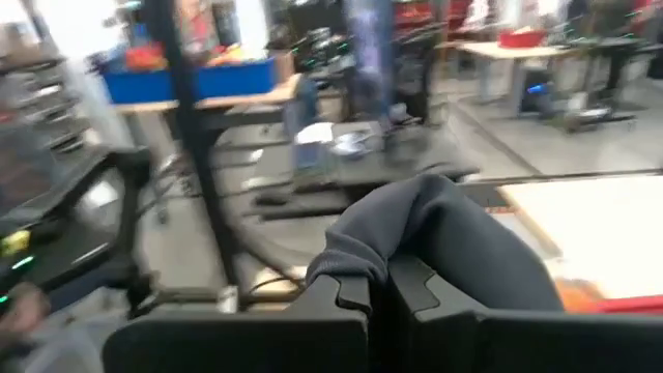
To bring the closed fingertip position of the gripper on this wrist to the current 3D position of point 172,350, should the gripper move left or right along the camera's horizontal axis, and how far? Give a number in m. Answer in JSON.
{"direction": "left", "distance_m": 0.027}

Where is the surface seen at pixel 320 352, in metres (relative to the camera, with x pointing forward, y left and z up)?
(0.034, 0.001, -0.017)

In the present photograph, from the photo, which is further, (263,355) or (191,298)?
(191,298)

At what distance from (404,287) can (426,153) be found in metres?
1.175

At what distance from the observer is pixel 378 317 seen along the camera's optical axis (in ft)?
0.266

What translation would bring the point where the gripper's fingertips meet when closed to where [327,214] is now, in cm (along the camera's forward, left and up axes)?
(93.8, 2.5, -6.5)

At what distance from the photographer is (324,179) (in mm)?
1130

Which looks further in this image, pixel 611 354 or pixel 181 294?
pixel 181 294

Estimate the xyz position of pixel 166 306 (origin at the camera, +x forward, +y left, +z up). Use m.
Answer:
(0.813, 0.406, -0.289)

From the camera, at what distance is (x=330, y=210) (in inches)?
41.14

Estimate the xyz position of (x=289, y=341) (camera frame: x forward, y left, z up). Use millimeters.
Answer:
(34, 4, -16)

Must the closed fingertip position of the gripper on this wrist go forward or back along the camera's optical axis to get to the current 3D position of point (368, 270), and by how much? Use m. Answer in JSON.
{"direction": "back", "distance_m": 0.033}

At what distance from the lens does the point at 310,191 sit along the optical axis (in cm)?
114.5

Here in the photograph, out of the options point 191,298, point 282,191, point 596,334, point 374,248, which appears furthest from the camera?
point 282,191

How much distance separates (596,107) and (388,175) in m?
3.546

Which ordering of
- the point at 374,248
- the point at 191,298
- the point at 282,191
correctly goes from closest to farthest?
the point at 374,248 → the point at 191,298 → the point at 282,191

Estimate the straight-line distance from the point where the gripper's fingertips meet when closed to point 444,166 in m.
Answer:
1.055

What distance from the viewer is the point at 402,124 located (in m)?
1.395

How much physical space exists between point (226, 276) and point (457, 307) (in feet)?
2.362

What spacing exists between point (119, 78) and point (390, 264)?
256.5 centimetres

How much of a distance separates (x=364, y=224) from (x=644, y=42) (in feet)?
14.574

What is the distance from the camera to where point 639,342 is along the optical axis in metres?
0.034

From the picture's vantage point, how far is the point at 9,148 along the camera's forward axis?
1.438 meters

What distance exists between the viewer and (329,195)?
1108 mm

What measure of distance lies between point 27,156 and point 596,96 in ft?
15.067

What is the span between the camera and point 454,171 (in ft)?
3.473

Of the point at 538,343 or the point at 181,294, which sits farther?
the point at 181,294
